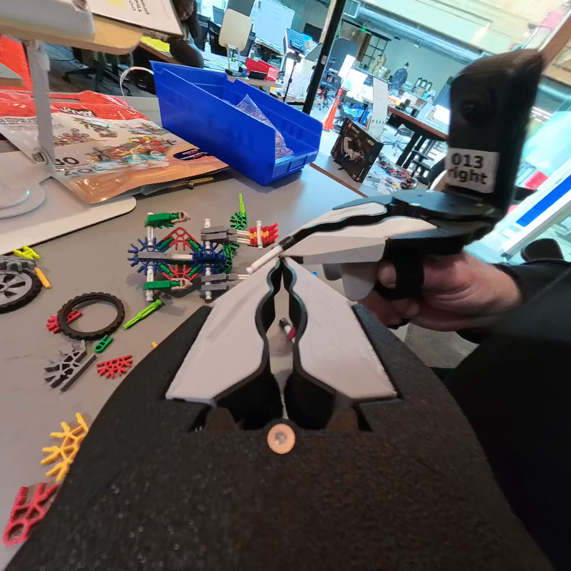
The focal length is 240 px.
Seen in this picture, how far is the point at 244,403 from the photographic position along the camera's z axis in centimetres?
6.9

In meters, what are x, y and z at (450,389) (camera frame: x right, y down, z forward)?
(0.146, 0.092, 0.212)

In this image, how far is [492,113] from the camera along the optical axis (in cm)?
14.6

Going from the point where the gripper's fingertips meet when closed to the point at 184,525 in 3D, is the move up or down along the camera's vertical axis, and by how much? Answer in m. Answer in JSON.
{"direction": "down", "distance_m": 0.056}

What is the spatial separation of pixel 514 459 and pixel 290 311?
0.162 meters

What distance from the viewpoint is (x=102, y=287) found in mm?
227

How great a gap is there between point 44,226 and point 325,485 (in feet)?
1.118

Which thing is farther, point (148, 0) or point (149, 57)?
point (149, 57)

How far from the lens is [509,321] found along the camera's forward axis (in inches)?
8.35

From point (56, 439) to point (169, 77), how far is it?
54.6 centimetres

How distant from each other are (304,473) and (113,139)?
53.1 cm

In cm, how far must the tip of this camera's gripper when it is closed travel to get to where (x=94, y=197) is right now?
28.3

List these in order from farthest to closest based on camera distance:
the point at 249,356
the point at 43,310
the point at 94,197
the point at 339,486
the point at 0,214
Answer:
the point at 94,197, the point at 0,214, the point at 43,310, the point at 249,356, the point at 339,486

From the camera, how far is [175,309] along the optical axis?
235mm

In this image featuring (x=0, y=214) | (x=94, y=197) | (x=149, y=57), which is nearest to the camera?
(x=0, y=214)

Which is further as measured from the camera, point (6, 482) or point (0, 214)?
point (0, 214)

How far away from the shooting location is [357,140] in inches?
64.11

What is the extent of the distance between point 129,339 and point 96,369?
0.030 m

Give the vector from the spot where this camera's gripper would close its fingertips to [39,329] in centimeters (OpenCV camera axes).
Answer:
(-19.3, 5.0, 3.6)

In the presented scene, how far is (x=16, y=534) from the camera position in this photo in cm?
12.2

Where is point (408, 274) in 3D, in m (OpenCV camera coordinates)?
(0.082, -0.007, 0.161)

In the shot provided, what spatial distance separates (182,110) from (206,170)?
0.547ft

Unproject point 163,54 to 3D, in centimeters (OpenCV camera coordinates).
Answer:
(-90.0, -170.4, 176.6)

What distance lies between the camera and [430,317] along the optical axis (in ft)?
0.734

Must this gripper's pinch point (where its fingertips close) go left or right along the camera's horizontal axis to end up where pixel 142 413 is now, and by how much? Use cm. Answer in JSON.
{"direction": "left", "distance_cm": 3.6}

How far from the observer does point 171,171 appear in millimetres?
360

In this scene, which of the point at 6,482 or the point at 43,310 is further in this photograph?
the point at 43,310
